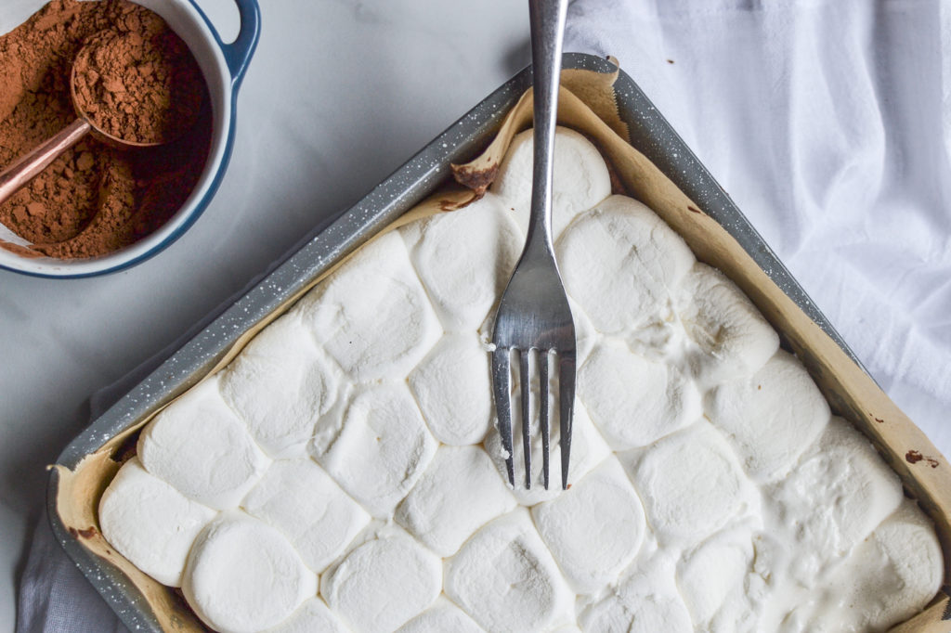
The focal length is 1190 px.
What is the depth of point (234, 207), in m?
0.41
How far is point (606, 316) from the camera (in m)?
0.37
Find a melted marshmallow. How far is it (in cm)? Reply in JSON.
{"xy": [834, 497], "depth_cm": 37.1}
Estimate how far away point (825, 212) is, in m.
0.43
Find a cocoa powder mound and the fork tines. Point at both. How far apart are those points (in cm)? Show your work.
Cocoa powder mound: at (137, 83), depth ≈ 37.5 cm
Fork tines: at (526, 409), depth ≈ 36.0 cm
Difference across the image ≈ 15.9 cm
Depth difference = 37.5 − 36.0 = 1.5 cm
Distance = √(difference across the image² + depth difference²) = √(15.9² + 1.5²) = 16.0 cm
